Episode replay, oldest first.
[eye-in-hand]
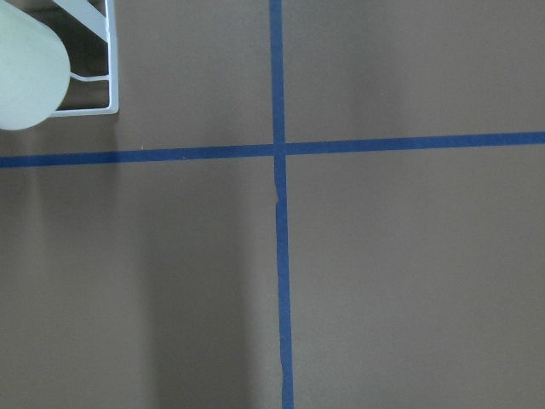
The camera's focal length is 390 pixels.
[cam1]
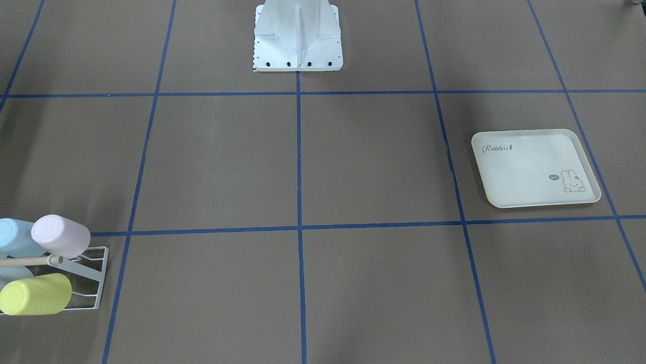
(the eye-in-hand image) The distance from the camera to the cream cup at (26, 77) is 22.7 cm.
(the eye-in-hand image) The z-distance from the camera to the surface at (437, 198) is 32.3 cm.
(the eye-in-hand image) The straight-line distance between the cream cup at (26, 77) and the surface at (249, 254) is 19.9 cm.
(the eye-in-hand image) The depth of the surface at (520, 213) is 32.0 cm.
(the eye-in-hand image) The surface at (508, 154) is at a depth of 31.9 cm.
